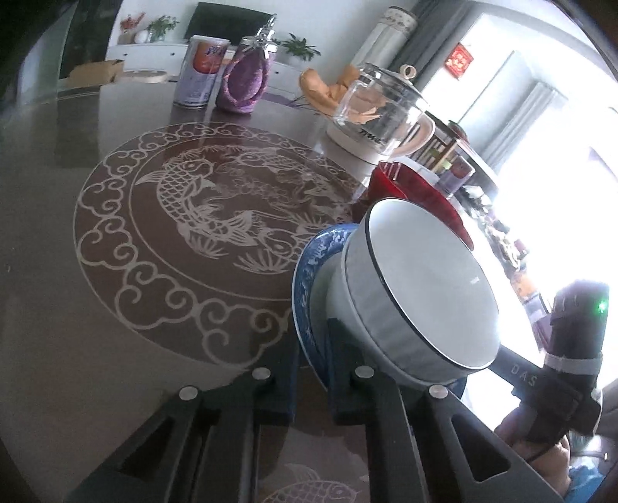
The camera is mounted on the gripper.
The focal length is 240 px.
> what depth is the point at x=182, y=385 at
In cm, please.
10.4 cm.
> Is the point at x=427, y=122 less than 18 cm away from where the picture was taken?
Nope.
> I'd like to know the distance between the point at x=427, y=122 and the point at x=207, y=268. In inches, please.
20.2 in.
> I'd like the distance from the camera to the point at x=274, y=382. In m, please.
0.076 m.
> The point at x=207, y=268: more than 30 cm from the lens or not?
Nope.
